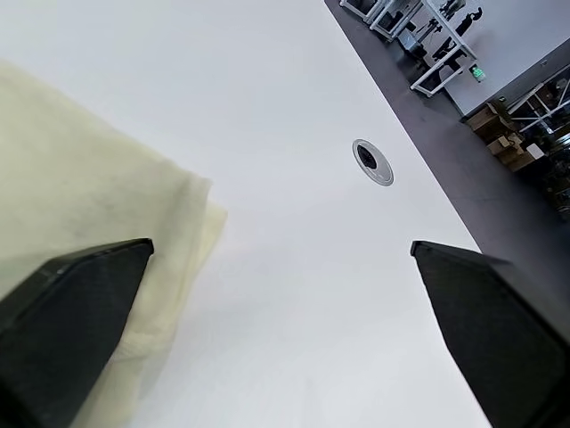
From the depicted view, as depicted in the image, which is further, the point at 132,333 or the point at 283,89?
the point at 283,89

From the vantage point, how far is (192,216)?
0.437 feet

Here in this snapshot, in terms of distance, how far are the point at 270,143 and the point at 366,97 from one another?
0.747 feet

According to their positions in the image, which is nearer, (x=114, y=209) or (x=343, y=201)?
(x=114, y=209)

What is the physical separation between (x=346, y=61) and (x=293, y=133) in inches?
9.24

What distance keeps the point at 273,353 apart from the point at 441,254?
0.09 meters

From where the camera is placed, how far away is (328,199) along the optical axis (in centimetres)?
21.5

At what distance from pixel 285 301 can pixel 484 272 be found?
100 mm

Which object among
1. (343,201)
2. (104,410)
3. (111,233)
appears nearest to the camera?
(104,410)

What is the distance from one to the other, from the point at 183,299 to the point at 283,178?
0.12 meters

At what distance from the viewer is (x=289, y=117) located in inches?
9.46

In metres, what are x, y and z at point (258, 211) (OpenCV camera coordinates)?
(-0.016, -0.011, 0.166)

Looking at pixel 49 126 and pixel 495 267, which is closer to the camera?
pixel 495 267

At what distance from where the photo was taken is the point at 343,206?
0.727ft

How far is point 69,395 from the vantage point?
0.189 ft

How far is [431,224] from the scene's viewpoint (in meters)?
0.29

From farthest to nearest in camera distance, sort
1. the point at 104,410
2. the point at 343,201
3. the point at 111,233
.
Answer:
the point at 343,201
the point at 111,233
the point at 104,410

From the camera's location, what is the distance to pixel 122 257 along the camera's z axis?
0.08 m

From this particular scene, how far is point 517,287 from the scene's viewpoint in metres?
0.06

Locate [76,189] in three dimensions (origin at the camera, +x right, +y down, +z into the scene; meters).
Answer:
(-0.084, -0.016, 0.109)

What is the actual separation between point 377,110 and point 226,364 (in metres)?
0.36

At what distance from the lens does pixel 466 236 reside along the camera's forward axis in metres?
0.33

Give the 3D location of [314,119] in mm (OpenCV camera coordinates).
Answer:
(30, -106, 262)
